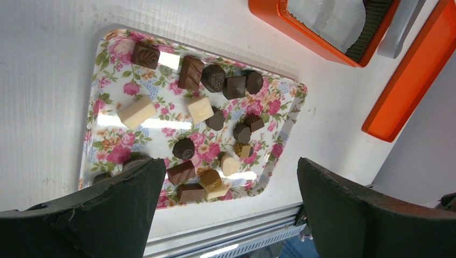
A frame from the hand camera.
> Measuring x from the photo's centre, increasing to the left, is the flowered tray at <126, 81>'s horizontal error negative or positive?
positive
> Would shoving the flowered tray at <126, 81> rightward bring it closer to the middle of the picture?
yes
